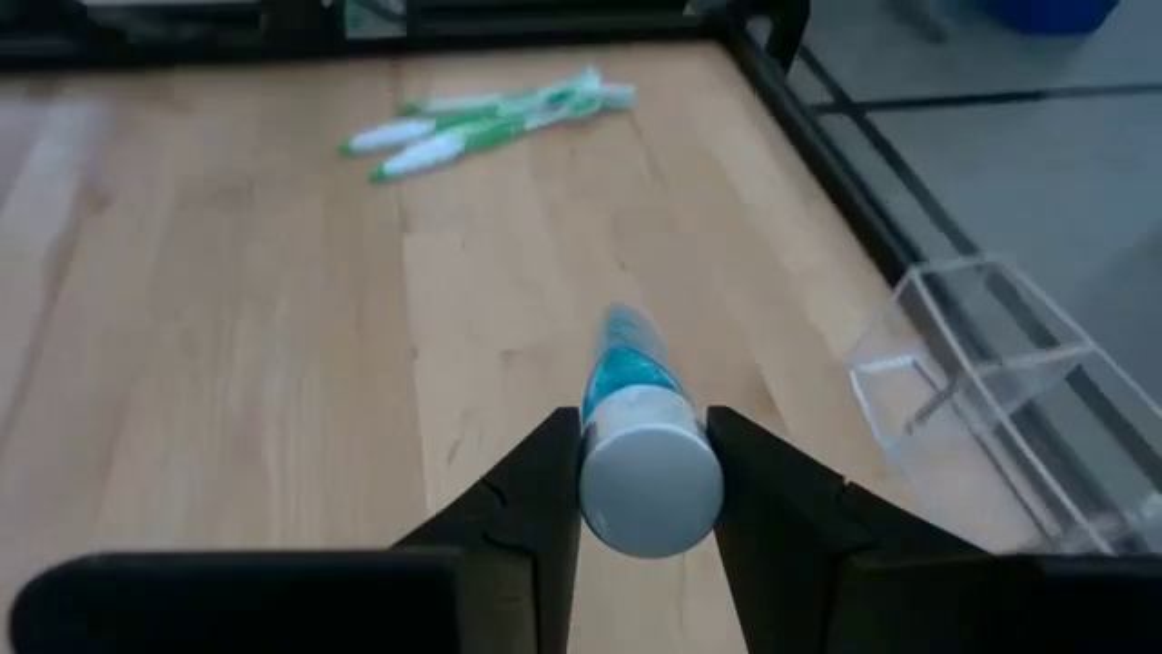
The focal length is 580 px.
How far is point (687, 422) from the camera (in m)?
0.090
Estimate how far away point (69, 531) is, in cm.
25.1
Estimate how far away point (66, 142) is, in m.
0.396
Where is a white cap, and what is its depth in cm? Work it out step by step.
Pixel: (650, 473)
Opposite edges: (650, 386), (650, 556)
Span in pixels = 556 − 386 = 170 px
True span ≈ 2.7 cm
Depth = focal length × true span / span in pixels = 580 × 2.7 / 170 = 9.2 cm
